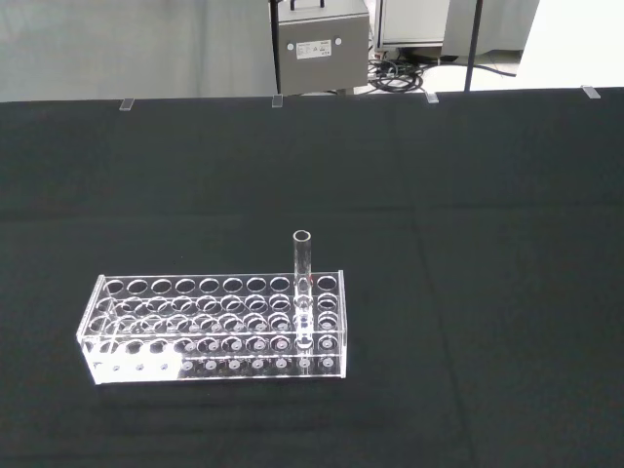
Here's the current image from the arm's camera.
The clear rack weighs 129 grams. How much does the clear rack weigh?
The clear rack weighs 129 grams.
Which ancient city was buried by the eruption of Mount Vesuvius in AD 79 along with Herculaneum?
Pompeii
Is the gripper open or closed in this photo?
It can't be determined, because no gripper is visible in the photo.
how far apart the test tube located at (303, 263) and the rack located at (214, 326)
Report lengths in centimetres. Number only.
11
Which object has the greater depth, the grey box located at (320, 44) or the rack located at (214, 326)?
grey box
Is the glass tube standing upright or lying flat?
Standing upright
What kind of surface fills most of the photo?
A black cloth-like surface
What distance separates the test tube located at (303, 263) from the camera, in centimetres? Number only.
56
